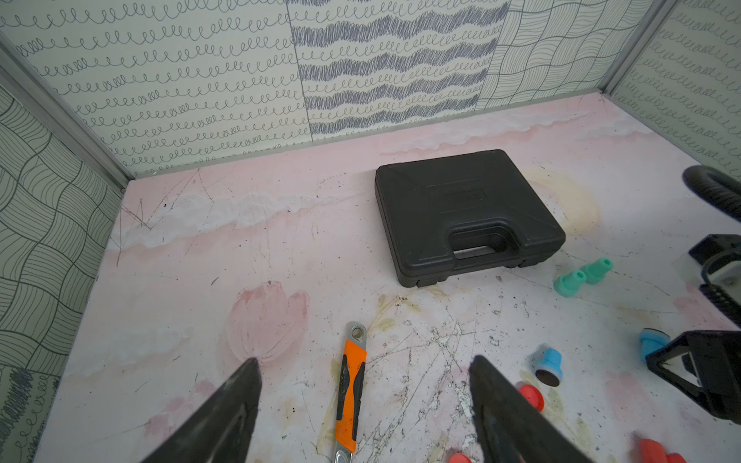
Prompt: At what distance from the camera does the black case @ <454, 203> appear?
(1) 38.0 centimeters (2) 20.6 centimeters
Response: (1)

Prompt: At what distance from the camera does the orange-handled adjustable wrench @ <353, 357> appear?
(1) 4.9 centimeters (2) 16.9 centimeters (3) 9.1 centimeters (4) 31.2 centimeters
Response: (4)

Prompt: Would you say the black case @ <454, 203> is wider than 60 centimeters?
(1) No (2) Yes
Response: (1)

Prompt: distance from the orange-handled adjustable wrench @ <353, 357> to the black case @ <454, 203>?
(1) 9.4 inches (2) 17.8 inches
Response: (1)

